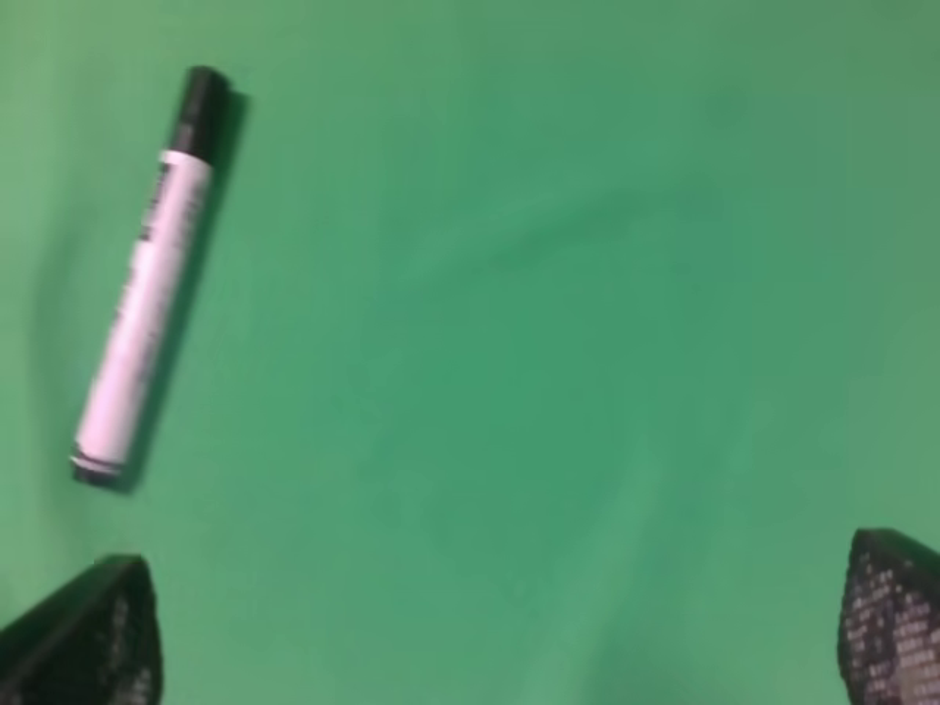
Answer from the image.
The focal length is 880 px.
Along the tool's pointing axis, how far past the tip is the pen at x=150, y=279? Around 18.8 centimeters to go.
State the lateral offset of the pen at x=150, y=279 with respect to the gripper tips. Just about 11.0 centimeters to the left.
